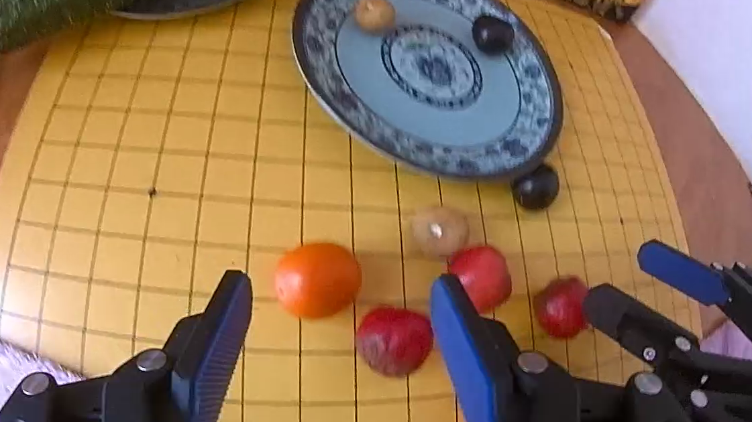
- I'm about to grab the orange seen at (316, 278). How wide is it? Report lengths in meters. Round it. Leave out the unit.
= 0.03
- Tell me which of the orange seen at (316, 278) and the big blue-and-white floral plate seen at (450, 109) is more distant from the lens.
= big blue-and-white floral plate
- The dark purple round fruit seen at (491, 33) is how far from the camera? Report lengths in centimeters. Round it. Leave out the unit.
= 24
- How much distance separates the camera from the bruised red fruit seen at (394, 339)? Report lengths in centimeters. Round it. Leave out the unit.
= 14
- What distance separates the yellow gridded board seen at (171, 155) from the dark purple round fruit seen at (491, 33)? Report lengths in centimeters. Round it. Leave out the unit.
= 21
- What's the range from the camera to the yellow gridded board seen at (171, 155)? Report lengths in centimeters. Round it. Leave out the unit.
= 19
